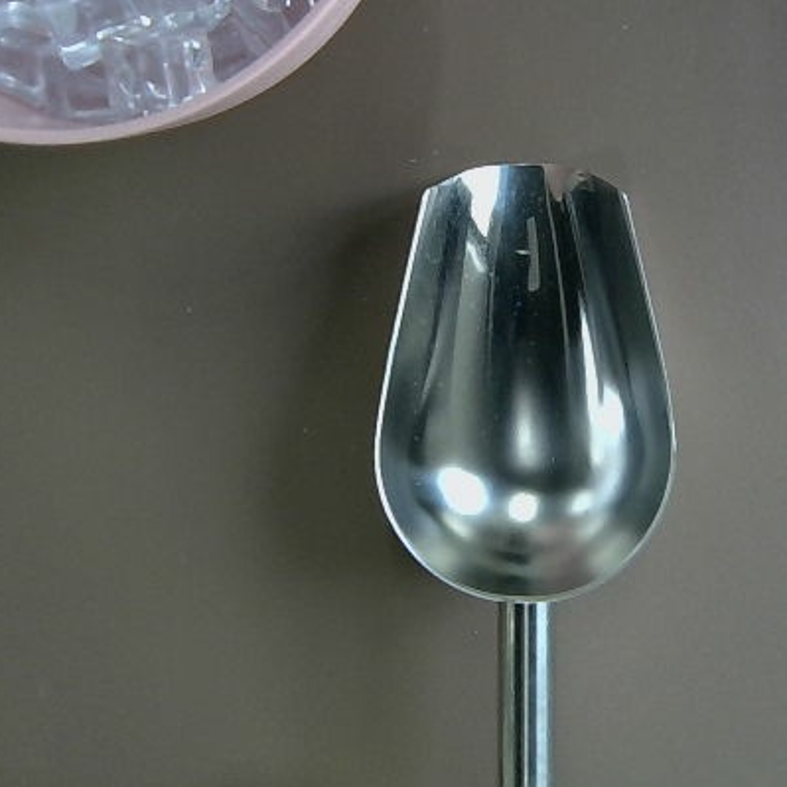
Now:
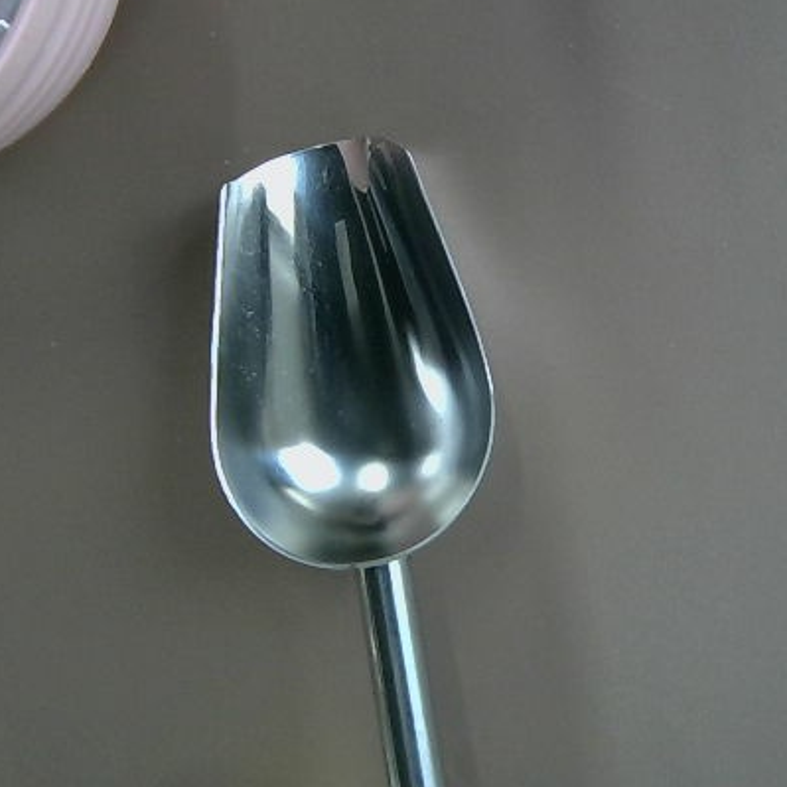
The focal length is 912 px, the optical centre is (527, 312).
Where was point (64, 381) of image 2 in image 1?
[195, 349]
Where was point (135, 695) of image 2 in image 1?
[208, 680]
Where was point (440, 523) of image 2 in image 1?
[598, 570]
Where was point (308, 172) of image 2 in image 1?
[509, 190]
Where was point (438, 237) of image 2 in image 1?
[641, 283]
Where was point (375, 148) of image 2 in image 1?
[582, 181]
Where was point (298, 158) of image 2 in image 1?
[500, 174]
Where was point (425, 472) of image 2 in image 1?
[577, 508]
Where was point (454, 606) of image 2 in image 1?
[560, 641]
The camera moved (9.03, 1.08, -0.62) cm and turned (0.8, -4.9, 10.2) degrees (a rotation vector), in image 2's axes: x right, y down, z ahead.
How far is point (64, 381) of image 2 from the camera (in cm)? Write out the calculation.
Same point in image 1: (195, 349)
Lens distortion: small
With the camera's turn undone = (195, 349) rotated by (-0.8, 4.9, -10.2) degrees = (293, 411)
Disparity in x = 293 - 64 = 229 px
Pixels from centre = 293 - 527 = -234 px
Depth = (focal length * move right - pixels from centre * move ahead) / disparity = (912 * 9.03 - (-234) * (-0.62)) / 229 = (8235.36 - 145.08) / 229 = 8090.28 / 229 = 35.3 cm
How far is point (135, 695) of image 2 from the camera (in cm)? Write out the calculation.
Same point in image 1: (208, 680)
Lens distortion: small
With the camera's turn undone = (208, 680) rotated by (-0.8, 4.9, -10.2) degrees = (360, 729)
Disparity in x = 360 - 135 = 225 px
Pixels from centre = 360 - 527 = -167 px
Depth = (focal length * move right - pixels from centre * move ahead) / disparity = (912 * 9.03 - (-167) * (-0.62)) / 225 = (8235.36 - 103.54) / 225 = 8131.82 / 225 = 36.1 cm
